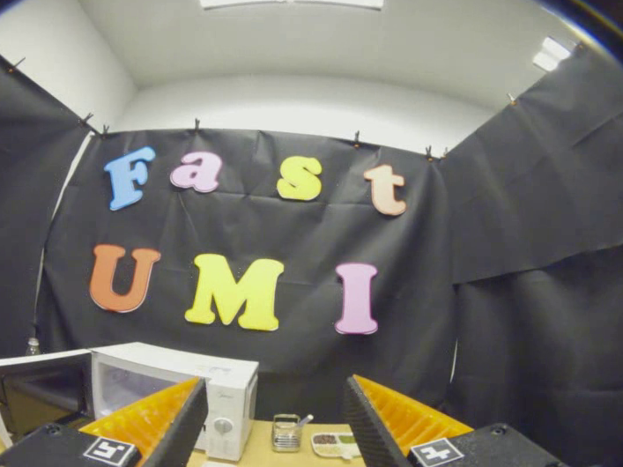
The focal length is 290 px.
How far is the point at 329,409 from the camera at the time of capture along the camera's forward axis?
2.806ft

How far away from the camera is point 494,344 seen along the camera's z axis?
29.74 inches

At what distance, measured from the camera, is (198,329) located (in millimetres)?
938

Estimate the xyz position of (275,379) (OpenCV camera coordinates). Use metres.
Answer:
(-0.117, 0.599, 0.887)

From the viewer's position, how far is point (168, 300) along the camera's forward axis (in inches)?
37.84

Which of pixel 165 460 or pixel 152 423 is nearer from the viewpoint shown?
pixel 165 460

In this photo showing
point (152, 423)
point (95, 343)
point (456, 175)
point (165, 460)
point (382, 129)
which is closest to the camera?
point (165, 460)

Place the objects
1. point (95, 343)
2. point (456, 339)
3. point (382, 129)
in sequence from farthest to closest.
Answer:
1. point (382, 129)
2. point (456, 339)
3. point (95, 343)

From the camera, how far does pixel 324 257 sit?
111.3 cm

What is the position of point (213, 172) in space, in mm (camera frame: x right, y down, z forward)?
(-437, -331, 1213)

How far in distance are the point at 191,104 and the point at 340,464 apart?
2531 millimetres

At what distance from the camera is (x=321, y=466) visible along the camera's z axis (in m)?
0.445

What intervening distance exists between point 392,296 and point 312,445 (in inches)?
27.19

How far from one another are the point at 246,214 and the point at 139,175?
0.571 m

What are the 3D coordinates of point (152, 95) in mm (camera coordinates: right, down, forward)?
(-1352, -1510, 1985)

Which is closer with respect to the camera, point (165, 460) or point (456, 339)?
point (165, 460)

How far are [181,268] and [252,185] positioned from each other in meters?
0.514

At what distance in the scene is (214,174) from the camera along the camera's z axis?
1208 millimetres

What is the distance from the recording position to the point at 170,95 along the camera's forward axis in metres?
1.969

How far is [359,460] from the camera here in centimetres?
47.7

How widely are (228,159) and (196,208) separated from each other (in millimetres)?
322

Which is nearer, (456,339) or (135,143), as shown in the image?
(456,339)

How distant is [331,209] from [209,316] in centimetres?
71.2
